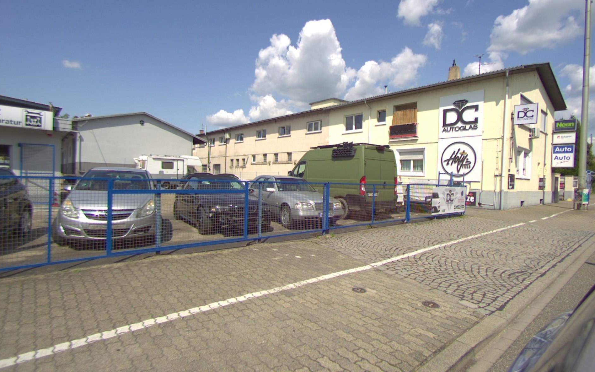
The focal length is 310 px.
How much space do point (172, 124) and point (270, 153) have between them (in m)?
10.9

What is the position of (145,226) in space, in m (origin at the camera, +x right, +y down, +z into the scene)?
(-2.72, 0.70, 5.53)

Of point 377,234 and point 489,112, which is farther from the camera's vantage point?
point 489,112

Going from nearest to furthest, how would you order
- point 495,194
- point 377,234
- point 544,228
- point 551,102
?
point 377,234
point 544,228
point 495,194
point 551,102

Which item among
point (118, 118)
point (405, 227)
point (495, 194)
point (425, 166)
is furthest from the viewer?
point (118, 118)

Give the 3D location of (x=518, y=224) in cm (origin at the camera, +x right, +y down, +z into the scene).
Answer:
(773, 129, 1104)

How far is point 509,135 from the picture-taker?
16788mm

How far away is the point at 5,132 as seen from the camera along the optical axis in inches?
415

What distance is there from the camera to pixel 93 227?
515 centimetres

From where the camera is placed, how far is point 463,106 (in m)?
18.5

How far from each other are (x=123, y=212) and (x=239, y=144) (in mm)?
33224

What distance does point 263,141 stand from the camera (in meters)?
34.1

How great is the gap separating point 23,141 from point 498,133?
71.2ft

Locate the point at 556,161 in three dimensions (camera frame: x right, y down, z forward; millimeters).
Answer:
(19370, -1754, 23571)

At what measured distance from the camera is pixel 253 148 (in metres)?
35.5

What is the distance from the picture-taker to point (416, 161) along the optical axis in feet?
69.8

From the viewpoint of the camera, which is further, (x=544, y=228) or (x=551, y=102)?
(x=551, y=102)

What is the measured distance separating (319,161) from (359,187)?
2.18 metres

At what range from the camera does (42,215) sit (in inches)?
158

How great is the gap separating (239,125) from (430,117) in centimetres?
2276

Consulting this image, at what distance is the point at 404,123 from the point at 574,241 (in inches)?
548

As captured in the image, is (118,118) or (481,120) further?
(118,118)

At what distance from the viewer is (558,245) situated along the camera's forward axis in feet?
24.8
